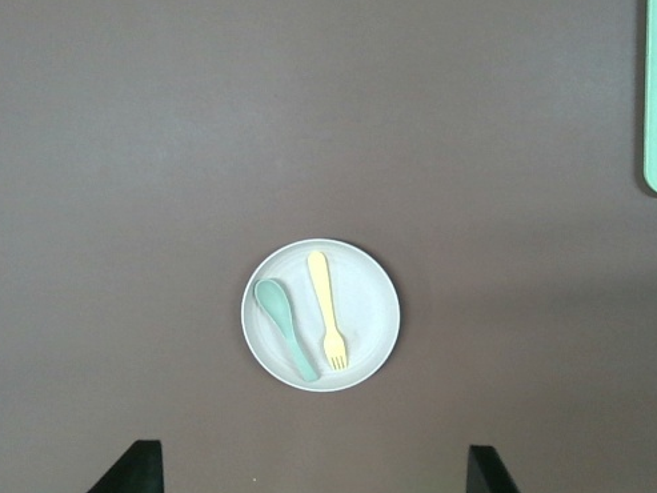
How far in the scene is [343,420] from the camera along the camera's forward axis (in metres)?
0.685

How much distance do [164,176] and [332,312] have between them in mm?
270

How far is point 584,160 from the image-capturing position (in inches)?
24.41

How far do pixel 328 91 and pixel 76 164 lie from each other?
326 mm

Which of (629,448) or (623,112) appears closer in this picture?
(623,112)

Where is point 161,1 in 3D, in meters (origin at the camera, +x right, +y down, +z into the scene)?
(-0.194, -0.285, 0.627)

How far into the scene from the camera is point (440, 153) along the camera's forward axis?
630 mm

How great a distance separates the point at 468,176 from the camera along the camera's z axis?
0.632 meters

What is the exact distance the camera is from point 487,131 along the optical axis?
0.623 metres

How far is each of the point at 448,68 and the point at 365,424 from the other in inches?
18.28

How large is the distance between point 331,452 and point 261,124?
0.441m

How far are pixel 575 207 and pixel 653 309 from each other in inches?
6.76

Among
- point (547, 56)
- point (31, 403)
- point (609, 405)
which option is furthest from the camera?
point (31, 403)

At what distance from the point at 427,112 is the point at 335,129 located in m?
0.112

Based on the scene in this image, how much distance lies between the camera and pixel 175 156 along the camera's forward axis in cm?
65.1

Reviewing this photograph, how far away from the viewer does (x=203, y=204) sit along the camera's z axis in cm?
65.7

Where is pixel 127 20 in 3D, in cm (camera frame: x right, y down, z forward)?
(-23.7, -26.5, 63.3)

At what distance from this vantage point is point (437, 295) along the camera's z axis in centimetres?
65.4

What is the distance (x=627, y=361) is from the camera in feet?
2.126

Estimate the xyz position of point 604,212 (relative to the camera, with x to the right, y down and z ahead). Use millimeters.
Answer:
(341, -42, 626)

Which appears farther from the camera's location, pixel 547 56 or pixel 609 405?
pixel 609 405

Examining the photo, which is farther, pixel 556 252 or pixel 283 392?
pixel 283 392

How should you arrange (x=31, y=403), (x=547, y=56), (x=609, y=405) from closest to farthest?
1. (x=547, y=56)
2. (x=609, y=405)
3. (x=31, y=403)
